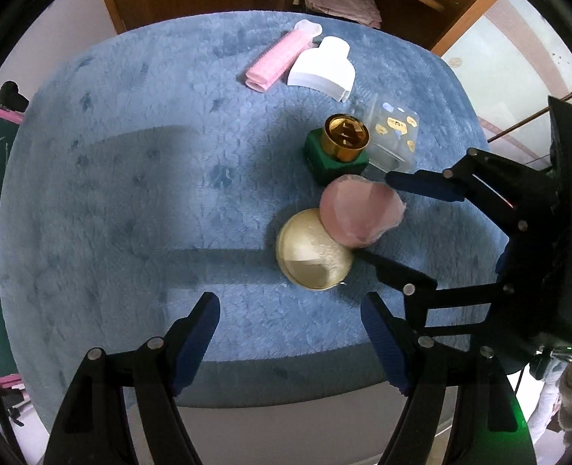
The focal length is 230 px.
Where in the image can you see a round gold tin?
[312, 258]

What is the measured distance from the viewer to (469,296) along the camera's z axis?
0.091 metres

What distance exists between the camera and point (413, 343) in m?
0.069

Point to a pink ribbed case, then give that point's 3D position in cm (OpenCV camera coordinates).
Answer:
(280, 61), at (-0.5, -13.9, 15.1)

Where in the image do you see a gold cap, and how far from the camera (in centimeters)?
(340, 145), 12.7 centimeters

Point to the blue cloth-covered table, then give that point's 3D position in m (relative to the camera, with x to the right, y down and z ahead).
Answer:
(137, 172), at (-0.111, -0.045, 0.143)

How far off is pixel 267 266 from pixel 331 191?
0.063m

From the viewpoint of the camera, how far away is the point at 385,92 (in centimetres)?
18.6

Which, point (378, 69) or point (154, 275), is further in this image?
point (378, 69)

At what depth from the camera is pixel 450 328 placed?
95 millimetres

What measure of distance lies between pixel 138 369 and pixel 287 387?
0.390ft

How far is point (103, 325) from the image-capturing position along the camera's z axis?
0.408ft

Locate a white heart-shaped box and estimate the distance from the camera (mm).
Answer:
(323, 70), 157 mm

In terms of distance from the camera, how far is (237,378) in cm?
13.6

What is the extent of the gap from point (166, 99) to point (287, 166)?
0.397 ft

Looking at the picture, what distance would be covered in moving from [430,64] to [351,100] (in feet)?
0.624

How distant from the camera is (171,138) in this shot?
5.90 inches

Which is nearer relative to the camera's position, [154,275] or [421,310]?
[421,310]

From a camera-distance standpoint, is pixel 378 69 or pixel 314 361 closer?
pixel 314 361

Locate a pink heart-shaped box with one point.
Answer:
(359,215)

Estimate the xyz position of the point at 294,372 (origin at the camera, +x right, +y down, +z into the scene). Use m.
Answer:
(0.006, 0.099, 0.142)

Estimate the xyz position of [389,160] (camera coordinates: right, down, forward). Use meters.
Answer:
(0.077, -0.054, 0.155)

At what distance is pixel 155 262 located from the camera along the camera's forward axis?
0.138 m
